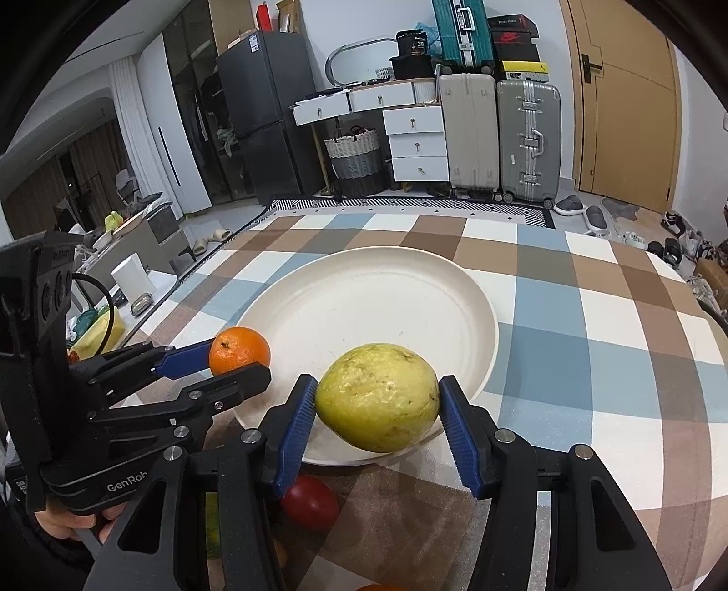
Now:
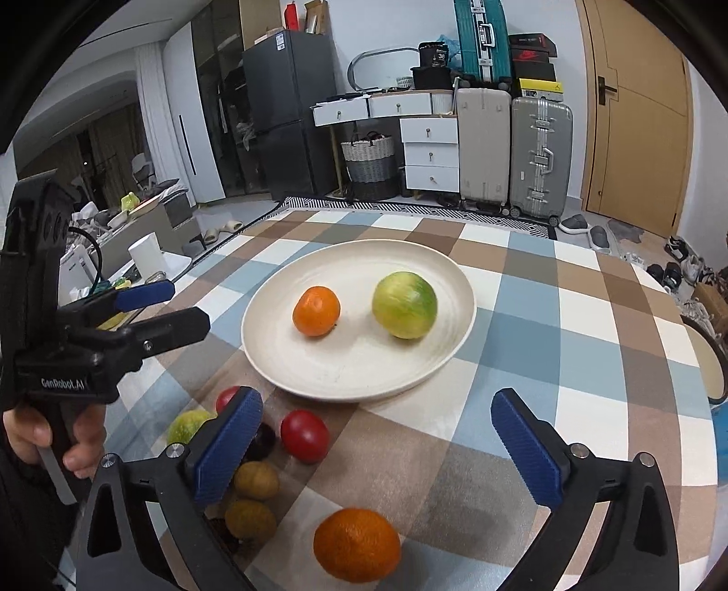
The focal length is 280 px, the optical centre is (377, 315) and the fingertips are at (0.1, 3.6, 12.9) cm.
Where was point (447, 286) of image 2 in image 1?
[456, 297]
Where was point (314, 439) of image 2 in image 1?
[319, 506]
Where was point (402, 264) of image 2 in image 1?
[402, 274]
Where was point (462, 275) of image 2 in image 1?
[475, 284]
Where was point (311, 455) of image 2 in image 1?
[318, 524]
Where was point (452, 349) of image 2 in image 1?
[480, 382]
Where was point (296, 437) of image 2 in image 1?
[300, 507]
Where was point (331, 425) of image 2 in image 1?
[337, 488]
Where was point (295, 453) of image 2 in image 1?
[301, 523]
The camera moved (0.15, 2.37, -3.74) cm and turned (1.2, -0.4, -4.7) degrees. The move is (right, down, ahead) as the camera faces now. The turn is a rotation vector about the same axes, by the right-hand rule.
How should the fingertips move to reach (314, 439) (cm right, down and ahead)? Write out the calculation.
Same point in image 1: (319, 506)
Lens distortion: too large to triangulate
Depth by eye ~ 14.1 cm
Right of the camera ~ -3.5 cm
Down from the camera ~ 6.8 cm
From the fingertips = (right, down, depth) - fingertips = (-3.5, 6.8, 14.1) - (0.1, 3.6, 12.9) = (-3.6, 3.2, 1.2) cm
Between the fingers? no
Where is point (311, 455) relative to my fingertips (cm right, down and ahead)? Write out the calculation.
Same point in image 1: (318, 524)
Lens distortion: too large to triangulate
Depth by eye ~ 14.0 cm
Right of the camera ~ -3.7 cm
Down from the camera ~ 7.9 cm
From the fingertips = (right, down, depth) - fingertips = (-3.7, 7.9, 14.0) - (0.1, 3.6, 12.9) = (-3.8, 4.3, 1.1) cm
Between the fingers? no
